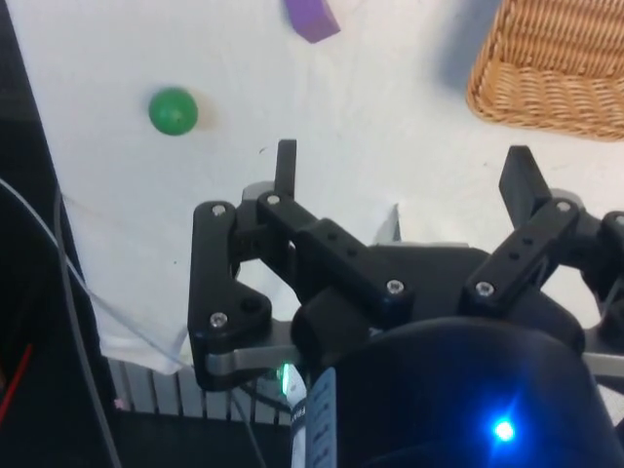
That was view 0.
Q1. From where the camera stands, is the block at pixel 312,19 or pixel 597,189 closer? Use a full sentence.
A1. Weighing the block at pixel 312,19 against pixel 597,189 for camera distance, the nearer is the block at pixel 312,19.

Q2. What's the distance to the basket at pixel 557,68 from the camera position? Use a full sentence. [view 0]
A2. The z-distance from the camera to the basket at pixel 557,68 is 0.515 metres.

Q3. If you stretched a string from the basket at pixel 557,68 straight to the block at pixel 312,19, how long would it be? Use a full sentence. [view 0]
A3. From the basket at pixel 557,68 to the block at pixel 312,19 it is 0.216 metres.

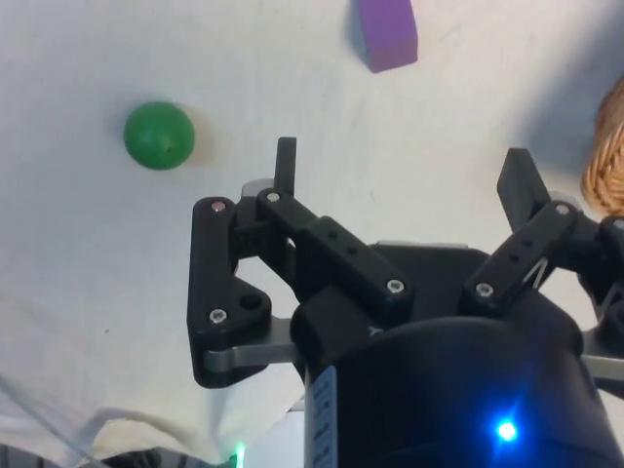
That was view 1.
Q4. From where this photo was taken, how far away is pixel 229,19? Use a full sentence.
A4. Pixel 229,19 lies at roughly 0.360 metres from the camera.

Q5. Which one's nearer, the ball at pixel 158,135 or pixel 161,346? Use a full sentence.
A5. Looking at the ball at pixel 158,135 and pixel 161,346, the camera sits closer to the ball at pixel 158,135.

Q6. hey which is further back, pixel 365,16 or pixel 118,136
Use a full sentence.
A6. Ranking pixel 365,16 and pixel 118,136 by depth, the farther comes out as pixel 118,136.

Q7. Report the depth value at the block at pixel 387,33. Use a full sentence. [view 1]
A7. Along the camera's viewing axis, the block at pixel 387,33 is 0.334 metres out.

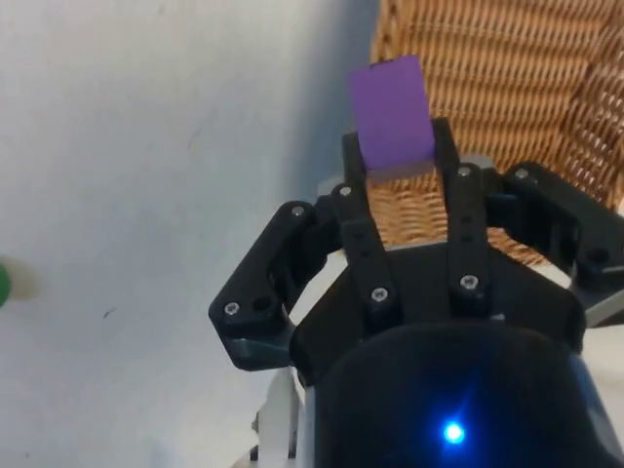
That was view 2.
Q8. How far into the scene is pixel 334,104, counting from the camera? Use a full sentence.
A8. The picture puts pixel 334,104 at a depth of 0.394 metres.

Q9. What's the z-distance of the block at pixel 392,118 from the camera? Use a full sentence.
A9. The block at pixel 392,118 sits 0.206 metres from the camera.

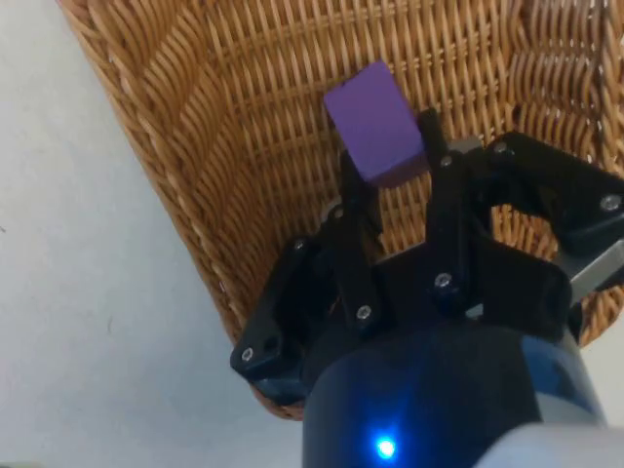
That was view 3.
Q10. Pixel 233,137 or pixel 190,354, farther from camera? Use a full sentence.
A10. Seen from the camera, of pixel 233,137 and pixel 190,354 the further one is pixel 190,354.

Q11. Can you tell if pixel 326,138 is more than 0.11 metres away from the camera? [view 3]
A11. yes

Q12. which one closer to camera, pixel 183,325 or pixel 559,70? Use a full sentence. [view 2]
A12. Comparing pixel 183,325 and pixel 559,70, the smaller distance from the camera belongs to pixel 559,70.

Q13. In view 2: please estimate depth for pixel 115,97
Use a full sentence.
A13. Along the camera's viewing axis, pixel 115,97 is 0.379 metres out.

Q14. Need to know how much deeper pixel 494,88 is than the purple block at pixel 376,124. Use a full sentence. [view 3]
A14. The depth offset of pixel 494,88 relative to the purple block at pixel 376,124 is 0.036 metres.

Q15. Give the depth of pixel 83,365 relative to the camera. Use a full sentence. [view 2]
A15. Seen from the camera, pixel 83,365 lies at a depth of 0.520 metres.

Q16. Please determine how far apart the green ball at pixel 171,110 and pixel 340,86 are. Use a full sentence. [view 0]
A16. Going straight from the green ball at pixel 171,110 to pixel 340,86 covers 0.155 metres.

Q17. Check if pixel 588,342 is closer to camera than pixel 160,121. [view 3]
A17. no

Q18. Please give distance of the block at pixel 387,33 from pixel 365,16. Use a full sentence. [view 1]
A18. The distance of the block at pixel 387,33 from pixel 365,16 is about 0.017 metres.

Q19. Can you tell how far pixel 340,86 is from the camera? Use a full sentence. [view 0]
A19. From where the picture was taken, pixel 340,86 is about 0.549 metres away.

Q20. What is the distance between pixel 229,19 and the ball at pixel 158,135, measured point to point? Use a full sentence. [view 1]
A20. Pixel 229,19 and the ball at pixel 158,135 sit about 0.082 metres from each other.

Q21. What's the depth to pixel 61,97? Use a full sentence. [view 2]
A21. The distance between the lens and pixel 61,97 is 0.376 metres.

